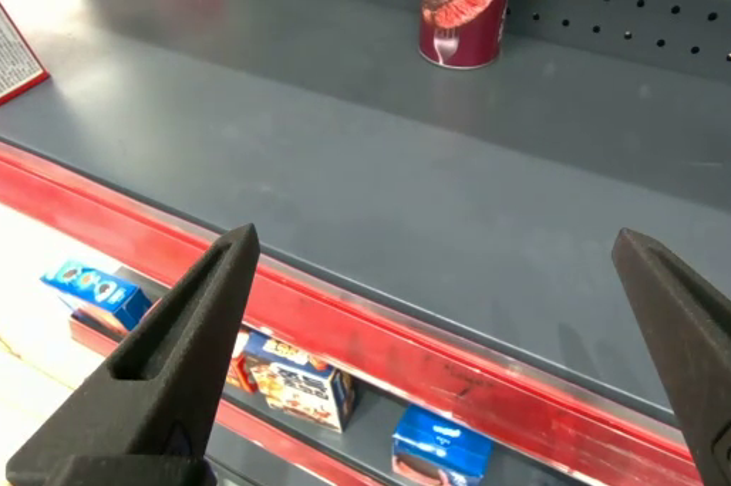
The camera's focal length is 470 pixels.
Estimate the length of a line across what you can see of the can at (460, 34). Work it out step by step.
True size ≈ 6.7 cm
Edge pixels: (420, 34), (501, 34)
Apparent size = 501 − 420 = 81 px
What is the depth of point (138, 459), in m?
0.062
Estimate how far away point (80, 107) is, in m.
0.335
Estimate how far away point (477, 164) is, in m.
0.318
